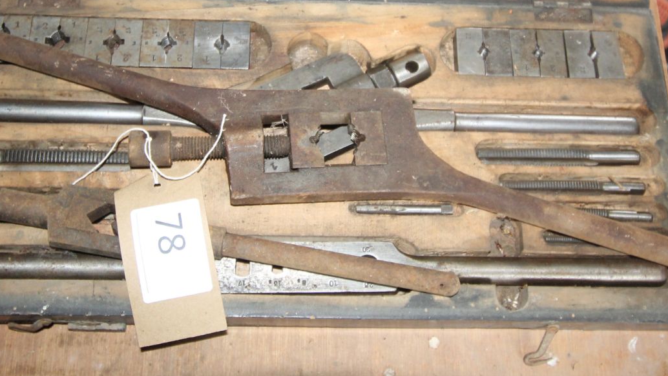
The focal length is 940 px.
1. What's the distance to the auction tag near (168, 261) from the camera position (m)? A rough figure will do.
about 0.61 m
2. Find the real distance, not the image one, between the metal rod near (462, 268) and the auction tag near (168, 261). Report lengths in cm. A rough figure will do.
about 20 cm
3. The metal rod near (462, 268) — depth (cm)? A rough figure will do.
about 65 cm
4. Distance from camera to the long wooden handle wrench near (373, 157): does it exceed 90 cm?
no
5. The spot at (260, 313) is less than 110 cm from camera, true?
yes
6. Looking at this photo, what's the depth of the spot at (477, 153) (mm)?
about 691 mm
